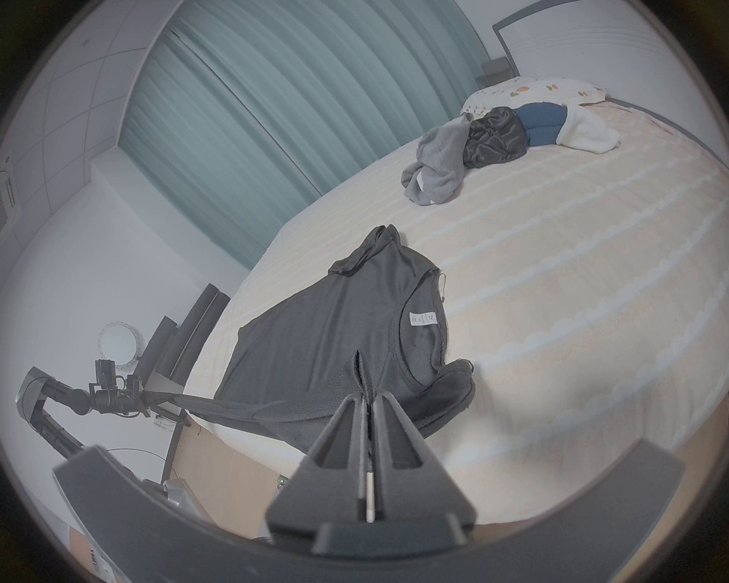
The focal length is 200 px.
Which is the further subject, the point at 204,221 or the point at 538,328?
the point at 204,221

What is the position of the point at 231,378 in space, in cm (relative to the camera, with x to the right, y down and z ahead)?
(-34.5, 22.5, 42.5)

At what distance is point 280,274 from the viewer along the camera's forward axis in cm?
72.3

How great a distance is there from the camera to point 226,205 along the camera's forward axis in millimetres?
1777

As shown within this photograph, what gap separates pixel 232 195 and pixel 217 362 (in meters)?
1.884

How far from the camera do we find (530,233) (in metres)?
0.210

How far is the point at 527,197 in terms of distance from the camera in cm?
24.5

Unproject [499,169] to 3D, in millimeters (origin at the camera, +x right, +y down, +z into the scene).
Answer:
(294, -267, 335)

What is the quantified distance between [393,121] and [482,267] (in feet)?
4.970

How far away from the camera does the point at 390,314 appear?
27.0 centimetres

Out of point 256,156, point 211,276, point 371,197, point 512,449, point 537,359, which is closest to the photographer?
point 512,449

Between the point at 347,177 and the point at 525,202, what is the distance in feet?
5.070

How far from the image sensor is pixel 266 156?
1.410 meters

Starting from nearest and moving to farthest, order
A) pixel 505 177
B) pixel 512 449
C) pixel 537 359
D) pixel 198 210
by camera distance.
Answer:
pixel 512 449
pixel 537 359
pixel 505 177
pixel 198 210

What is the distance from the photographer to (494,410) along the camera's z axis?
133 millimetres

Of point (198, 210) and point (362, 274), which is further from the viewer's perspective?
point (198, 210)

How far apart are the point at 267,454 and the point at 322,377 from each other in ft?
0.528

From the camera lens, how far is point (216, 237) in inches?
79.43

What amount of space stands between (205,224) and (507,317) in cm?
278.1

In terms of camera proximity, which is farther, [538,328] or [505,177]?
[505,177]

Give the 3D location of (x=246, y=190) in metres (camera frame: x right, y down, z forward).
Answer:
(-1.181, -1.014, 1.656)

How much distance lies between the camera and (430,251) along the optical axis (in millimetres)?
307

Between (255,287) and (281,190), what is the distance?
1.240 metres
